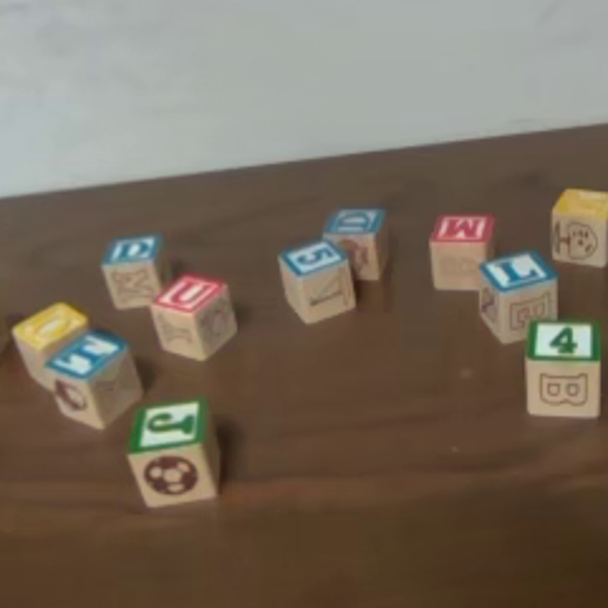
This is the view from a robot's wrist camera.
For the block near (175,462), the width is 35 millimeters.
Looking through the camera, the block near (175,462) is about 327 millimeters away.
